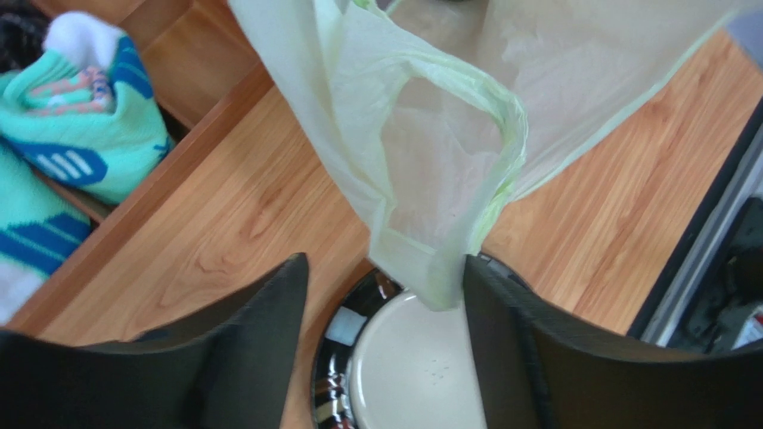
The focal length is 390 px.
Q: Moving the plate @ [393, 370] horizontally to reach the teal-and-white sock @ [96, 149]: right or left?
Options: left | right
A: left
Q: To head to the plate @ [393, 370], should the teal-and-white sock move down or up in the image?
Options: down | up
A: down
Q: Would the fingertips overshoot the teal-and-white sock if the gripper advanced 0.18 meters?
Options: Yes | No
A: Yes
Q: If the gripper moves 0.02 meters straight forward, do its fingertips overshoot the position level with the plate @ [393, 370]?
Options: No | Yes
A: No
